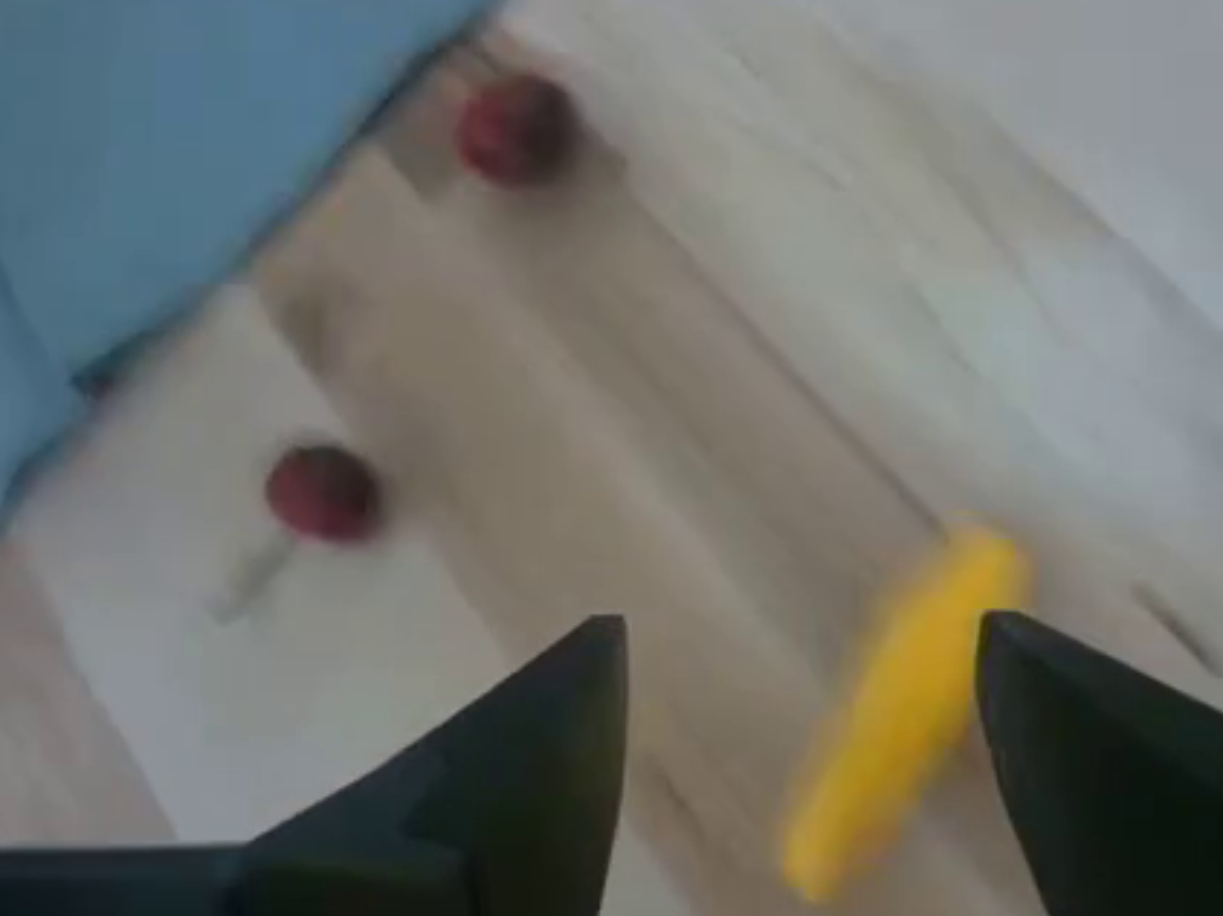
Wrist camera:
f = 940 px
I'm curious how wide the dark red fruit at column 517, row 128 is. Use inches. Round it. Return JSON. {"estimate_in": 1}
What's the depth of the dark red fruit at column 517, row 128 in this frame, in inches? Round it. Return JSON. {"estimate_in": 7}
